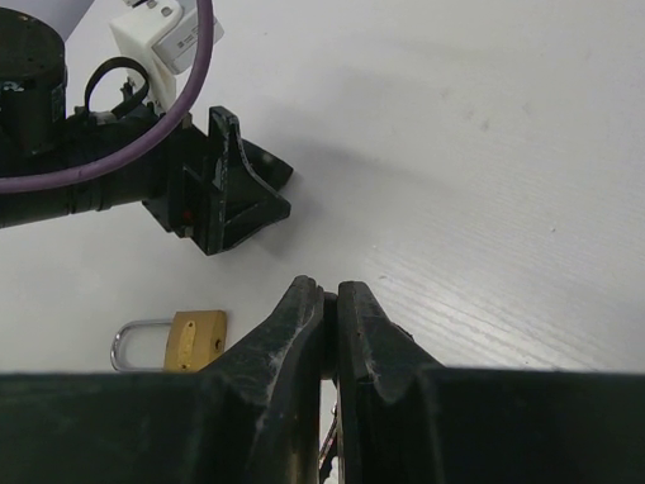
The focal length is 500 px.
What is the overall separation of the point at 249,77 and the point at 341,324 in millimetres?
432

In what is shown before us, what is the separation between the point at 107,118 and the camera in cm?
30.8

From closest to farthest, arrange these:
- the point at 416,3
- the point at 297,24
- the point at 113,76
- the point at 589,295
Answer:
the point at 589,295, the point at 416,3, the point at 297,24, the point at 113,76

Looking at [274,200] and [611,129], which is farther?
[274,200]

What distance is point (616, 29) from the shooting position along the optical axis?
333 millimetres

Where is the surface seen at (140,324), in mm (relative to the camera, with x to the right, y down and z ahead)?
(-157, 71, 437)

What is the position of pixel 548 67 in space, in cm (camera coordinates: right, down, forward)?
(16.3, -12.6, 34.7)

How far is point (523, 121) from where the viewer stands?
1.122 ft

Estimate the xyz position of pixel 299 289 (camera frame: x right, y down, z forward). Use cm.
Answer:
(-0.6, 1.2, 13.0)

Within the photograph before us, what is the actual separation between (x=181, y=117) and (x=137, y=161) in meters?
0.05

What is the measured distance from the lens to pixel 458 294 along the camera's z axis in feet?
1.05

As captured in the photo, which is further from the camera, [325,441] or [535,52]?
[535,52]

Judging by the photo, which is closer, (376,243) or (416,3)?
(376,243)

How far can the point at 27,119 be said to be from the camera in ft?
0.79

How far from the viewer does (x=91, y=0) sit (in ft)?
2.39

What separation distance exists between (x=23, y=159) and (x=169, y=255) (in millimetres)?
203

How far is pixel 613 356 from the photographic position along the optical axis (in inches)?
10.61

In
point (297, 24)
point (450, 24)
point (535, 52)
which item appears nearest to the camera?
point (535, 52)

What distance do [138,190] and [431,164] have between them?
205mm

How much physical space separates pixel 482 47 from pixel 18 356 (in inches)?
20.25

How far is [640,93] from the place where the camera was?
1.021 feet

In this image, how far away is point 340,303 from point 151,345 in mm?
348

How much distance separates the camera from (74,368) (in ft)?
1.51
